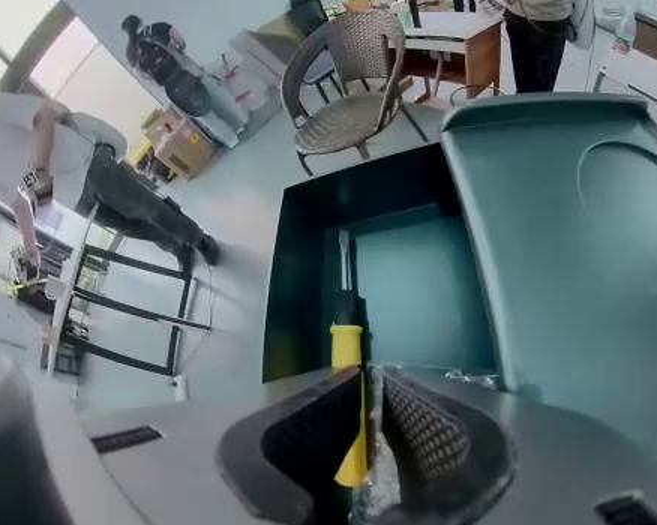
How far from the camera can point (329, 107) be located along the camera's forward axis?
889 mm

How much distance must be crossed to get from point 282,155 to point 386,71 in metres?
1.165

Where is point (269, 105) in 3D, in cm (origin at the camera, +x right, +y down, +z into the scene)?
(-78.0, -186.5, 243.6)

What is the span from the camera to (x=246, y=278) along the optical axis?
1.306m

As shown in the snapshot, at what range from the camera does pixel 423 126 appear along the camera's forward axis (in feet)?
3.634

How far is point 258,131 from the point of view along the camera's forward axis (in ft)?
7.158

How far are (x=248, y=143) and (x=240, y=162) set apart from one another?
12.04 inches

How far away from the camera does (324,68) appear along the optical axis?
3.326ft

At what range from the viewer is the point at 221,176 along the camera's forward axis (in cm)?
210.3

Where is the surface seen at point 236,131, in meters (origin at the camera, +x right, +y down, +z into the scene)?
(-1.092, -1.461, 2.348)

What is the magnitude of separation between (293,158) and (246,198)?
45.6 centimetres

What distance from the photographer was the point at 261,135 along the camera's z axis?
2.085 metres

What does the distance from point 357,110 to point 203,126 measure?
2.391 m

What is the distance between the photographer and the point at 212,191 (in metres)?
2.052

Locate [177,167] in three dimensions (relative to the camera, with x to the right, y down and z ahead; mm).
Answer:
(-1836, -1102, 2439)

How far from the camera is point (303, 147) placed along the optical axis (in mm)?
789

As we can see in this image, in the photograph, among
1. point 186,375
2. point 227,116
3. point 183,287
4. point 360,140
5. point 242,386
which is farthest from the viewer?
point 227,116

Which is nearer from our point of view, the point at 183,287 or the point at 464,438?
the point at 464,438

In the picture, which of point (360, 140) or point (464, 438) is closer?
point (464, 438)

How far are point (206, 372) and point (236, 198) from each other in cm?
124.5

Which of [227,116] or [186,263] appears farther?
[227,116]

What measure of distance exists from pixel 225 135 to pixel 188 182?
755 millimetres

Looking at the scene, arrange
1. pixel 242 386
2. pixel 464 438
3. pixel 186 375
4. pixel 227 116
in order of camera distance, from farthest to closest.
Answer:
1. pixel 227 116
2. pixel 186 375
3. pixel 242 386
4. pixel 464 438
